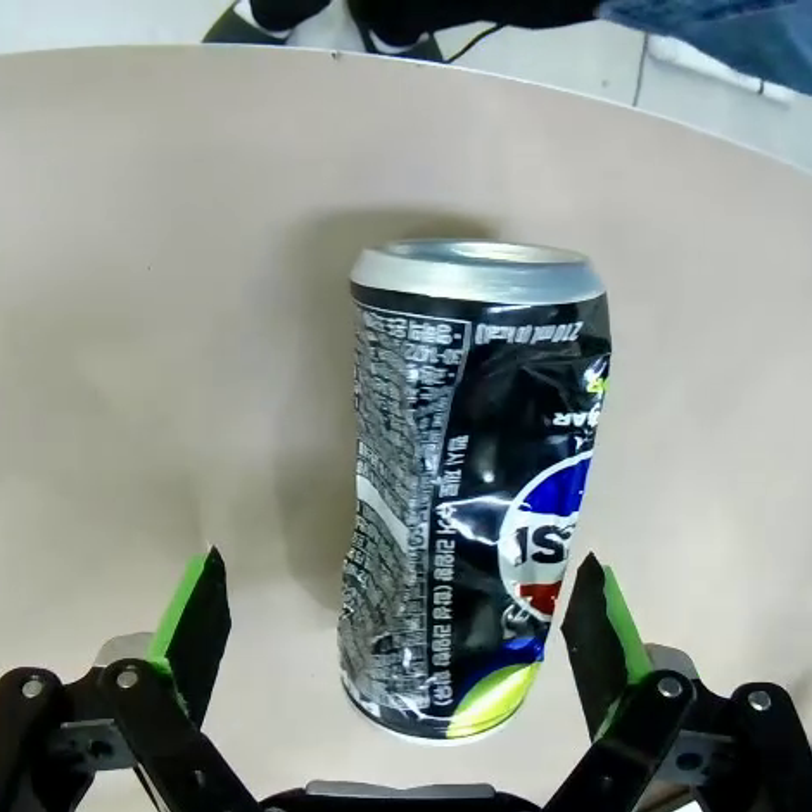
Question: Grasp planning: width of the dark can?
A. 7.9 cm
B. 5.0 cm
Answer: B. 5.0 cm

